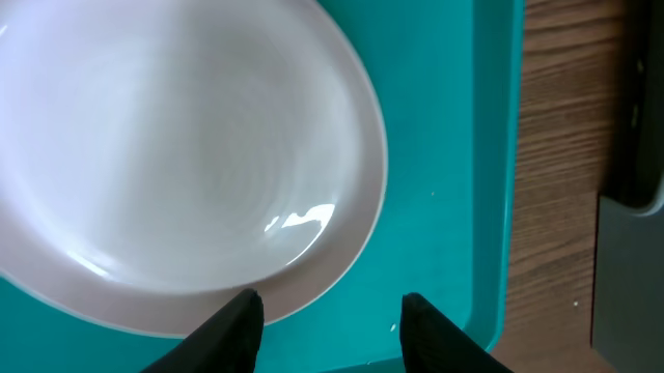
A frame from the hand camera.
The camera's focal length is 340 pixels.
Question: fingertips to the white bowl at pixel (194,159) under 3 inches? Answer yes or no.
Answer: no

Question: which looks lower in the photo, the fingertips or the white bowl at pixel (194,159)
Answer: the fingertips

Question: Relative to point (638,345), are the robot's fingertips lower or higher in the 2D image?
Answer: higher

